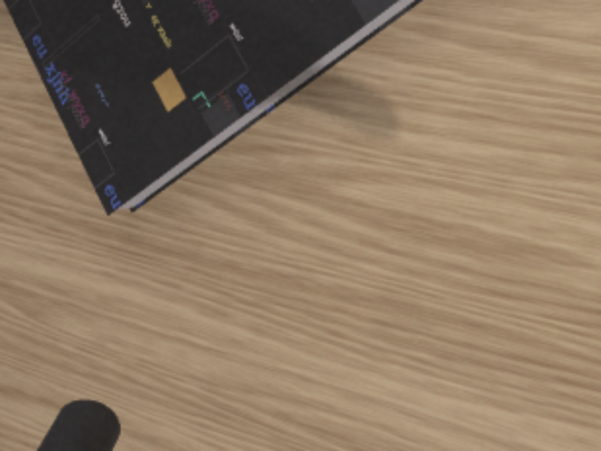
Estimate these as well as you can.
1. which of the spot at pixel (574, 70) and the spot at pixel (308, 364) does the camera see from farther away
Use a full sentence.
Of the spot at pixel (574, 70) and the spot at pixel (308, 364), the one with the larger depth is the spot at pixel (308, 364).
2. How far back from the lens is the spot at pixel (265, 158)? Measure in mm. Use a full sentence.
Along the camera's viewing axis, the spot at pixel (265, 158) is 267 mm out.
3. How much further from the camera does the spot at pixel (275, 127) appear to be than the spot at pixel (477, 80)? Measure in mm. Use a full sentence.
The additional distance from the camera to the spot at pixel (275, 127), beyond the spot at pixel (477, 80), is 38 mm.
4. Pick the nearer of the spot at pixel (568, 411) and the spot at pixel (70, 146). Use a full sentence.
In the comparison between the spot at pixel (568, 411) and the spot at pixel (70, 146), the closer to the camera is the spot at pixel (568, 411).
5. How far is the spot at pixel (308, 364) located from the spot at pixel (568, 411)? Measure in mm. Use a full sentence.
In the real scene, the spot at pixel (308, 364) and the spot at pixel (568, 411) are separated by 93 mm, point to point.
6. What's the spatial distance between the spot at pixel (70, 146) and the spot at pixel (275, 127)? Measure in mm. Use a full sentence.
Measured point to point, the spot at pixel (70, 146) and the spot at pixel (275, 127) are 98 mm apart.
